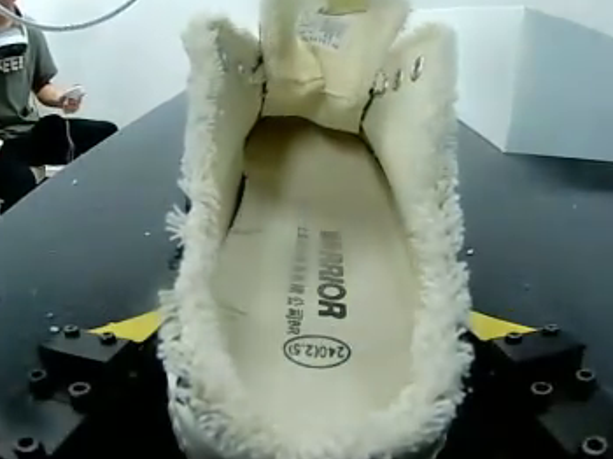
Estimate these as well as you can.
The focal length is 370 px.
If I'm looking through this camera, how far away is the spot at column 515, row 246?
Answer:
Roughly 17.9cm
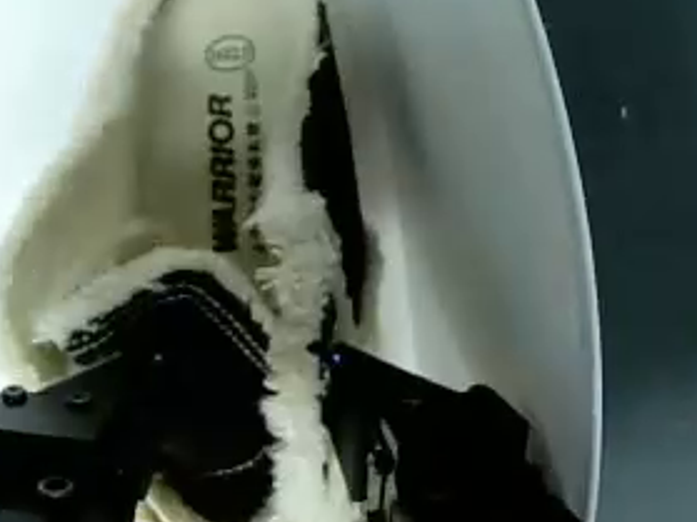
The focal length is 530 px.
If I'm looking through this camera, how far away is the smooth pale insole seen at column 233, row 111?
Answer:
Roughly 14.3cm
